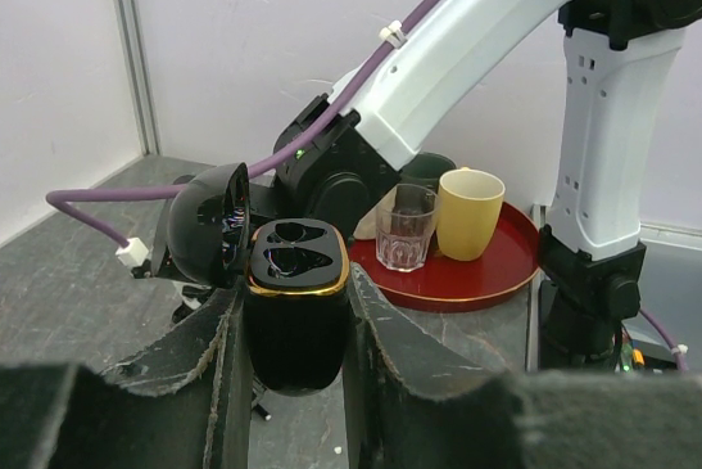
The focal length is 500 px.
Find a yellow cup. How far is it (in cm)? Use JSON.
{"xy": [471, 194], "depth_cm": 65.9}
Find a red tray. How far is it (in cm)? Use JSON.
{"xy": [445, 287], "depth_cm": 62.7}
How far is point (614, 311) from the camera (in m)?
0.454
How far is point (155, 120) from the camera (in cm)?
99.5
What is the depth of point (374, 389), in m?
0.079
